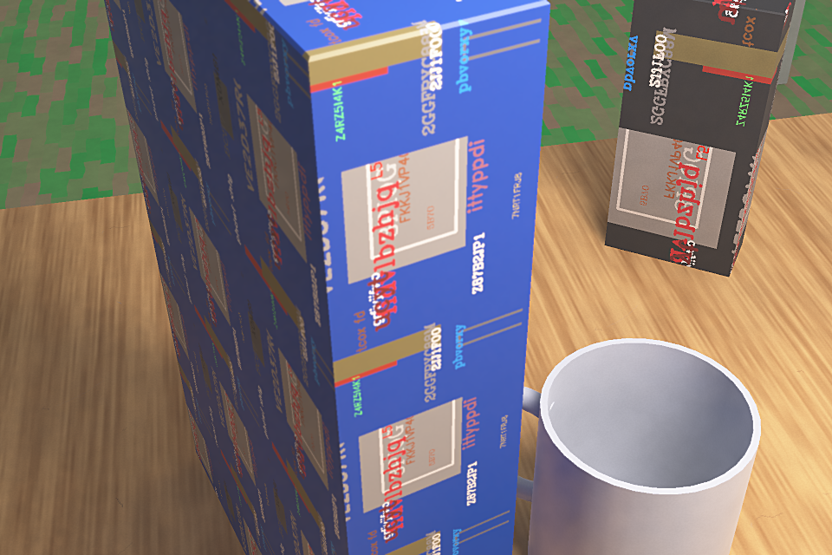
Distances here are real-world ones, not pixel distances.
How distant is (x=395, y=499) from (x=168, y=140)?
0.498ft

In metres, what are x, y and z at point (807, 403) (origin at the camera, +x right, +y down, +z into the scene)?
(0.214, 0.069, 0.583)

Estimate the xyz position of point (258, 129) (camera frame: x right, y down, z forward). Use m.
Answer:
(-0.039, -0.037, 0.264)

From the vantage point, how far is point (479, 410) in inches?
12.05

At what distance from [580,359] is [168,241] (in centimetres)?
18.4

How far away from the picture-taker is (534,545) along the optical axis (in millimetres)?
483

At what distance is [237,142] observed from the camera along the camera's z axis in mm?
288

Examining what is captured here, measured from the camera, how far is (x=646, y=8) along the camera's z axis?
0.593 meters

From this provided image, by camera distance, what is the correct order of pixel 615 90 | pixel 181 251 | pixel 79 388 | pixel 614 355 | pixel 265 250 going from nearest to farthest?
pixel 265 250 → pixel 181 251 → pixel 614 355 → pixel 79 388 → pixel 615 90

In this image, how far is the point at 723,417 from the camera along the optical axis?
1.539ft

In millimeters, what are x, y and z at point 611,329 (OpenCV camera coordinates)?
(116, 31, 633)

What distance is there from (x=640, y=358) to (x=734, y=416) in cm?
4.8

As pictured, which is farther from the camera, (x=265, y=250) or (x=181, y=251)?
(x=181, y=251)

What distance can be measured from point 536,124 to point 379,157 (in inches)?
1.65

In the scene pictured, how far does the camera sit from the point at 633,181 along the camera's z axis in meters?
0.661

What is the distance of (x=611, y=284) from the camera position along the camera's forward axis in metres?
0.667

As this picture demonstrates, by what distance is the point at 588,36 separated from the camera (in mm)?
2328

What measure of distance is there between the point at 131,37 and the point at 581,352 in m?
0.230

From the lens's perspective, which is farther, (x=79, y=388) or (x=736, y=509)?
(x=79, y=388)

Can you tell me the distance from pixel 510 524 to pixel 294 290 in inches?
4.72

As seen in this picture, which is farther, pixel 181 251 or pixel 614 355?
pixel 614 355

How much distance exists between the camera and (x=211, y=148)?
318mm

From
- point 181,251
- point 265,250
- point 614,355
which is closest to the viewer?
point 265,250
